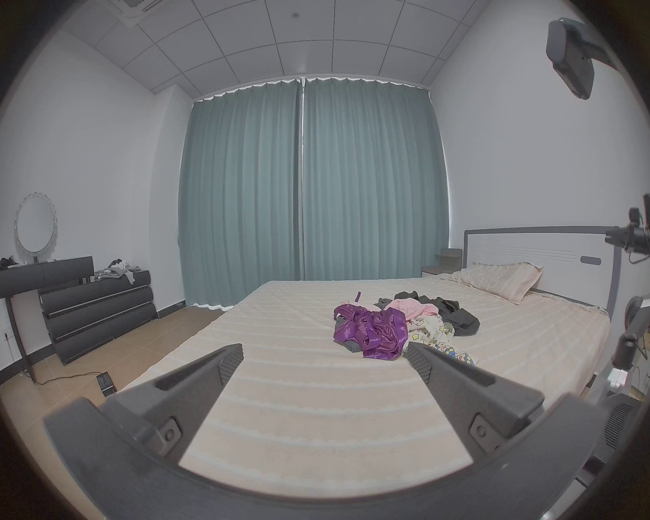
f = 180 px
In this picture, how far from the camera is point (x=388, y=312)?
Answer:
0.56m
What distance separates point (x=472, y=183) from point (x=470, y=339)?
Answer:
1.63m
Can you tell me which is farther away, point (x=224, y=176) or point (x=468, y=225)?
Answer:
Point (x=224, y=176)
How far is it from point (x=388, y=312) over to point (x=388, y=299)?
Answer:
0.37m
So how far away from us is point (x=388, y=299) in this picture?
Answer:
0.91m
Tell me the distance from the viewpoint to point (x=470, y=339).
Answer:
0.46m
